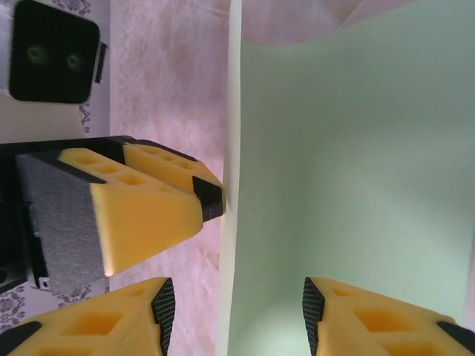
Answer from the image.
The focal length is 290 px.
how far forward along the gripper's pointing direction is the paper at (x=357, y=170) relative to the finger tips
59 mm

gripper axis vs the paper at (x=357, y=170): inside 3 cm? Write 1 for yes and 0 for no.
0

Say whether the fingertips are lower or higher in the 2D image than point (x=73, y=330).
higher

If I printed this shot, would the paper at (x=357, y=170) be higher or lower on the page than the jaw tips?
higher

